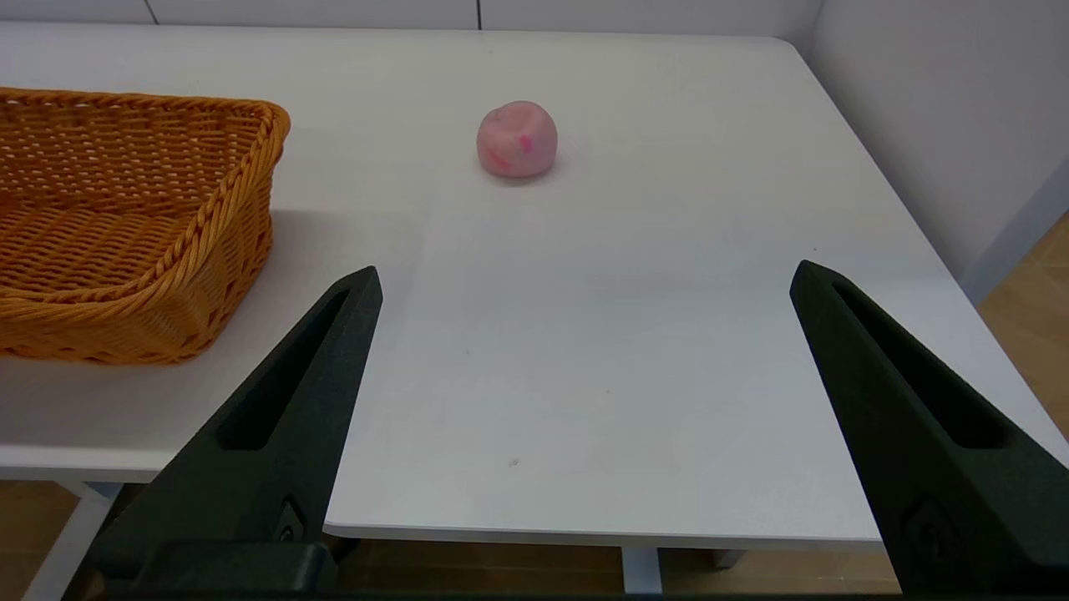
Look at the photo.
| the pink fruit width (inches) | 2.4 |
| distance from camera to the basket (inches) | 14.3 |
